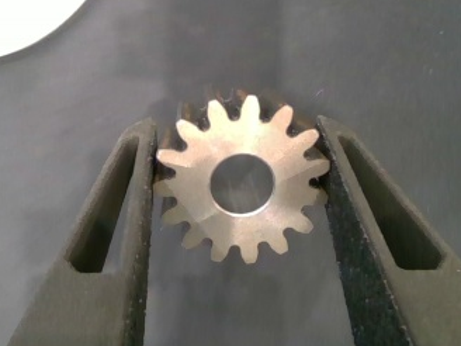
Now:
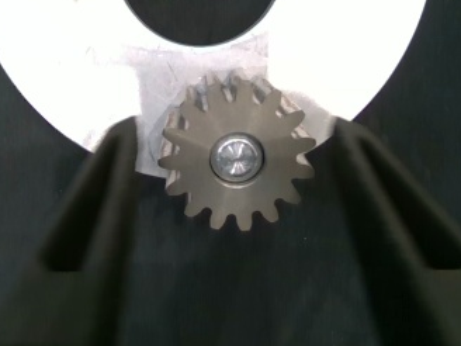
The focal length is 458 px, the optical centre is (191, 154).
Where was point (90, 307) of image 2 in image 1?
on the gripper
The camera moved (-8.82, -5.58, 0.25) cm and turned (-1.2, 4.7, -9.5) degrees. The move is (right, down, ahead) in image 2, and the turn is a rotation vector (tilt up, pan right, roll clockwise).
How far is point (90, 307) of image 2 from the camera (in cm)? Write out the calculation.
Match in image 1: it moves with the camera, so can't triangulate
Depth by eye ≈ 7.2 cm
